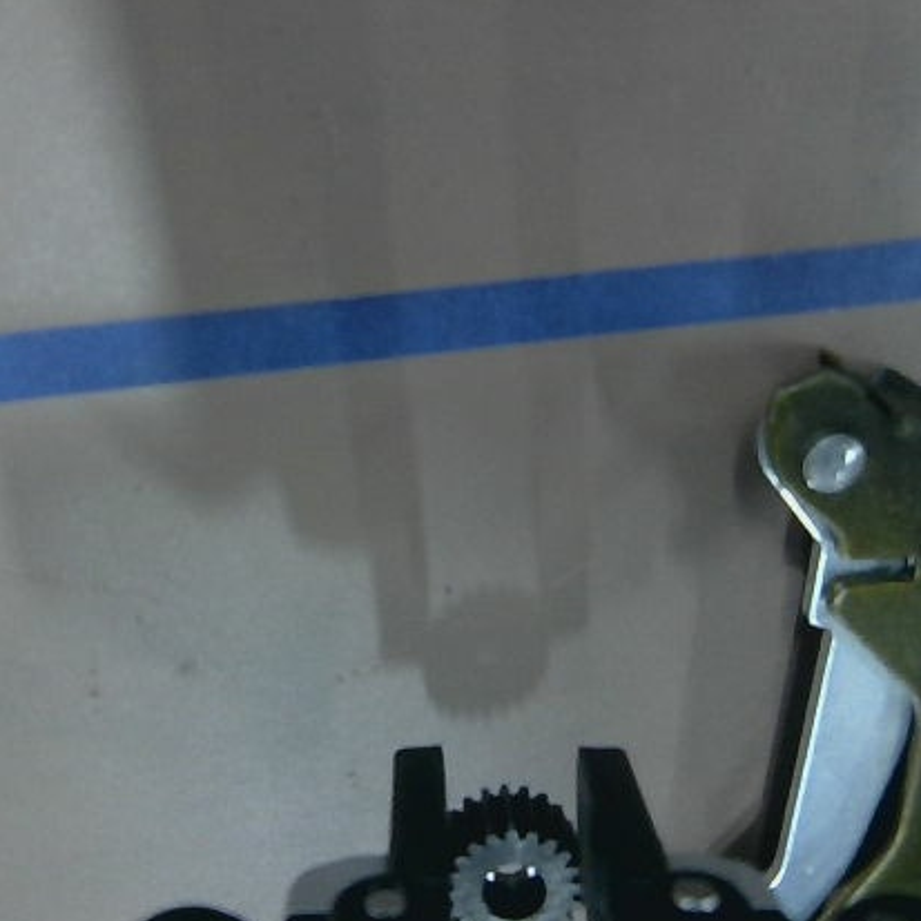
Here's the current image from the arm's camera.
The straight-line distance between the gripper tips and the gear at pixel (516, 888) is 1.4 cm.
